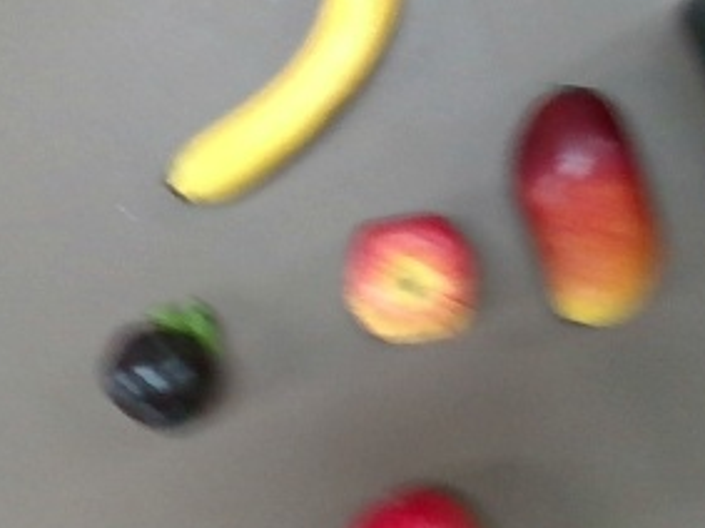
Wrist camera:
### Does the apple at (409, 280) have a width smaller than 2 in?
no

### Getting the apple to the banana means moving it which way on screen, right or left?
left

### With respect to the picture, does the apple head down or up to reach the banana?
up

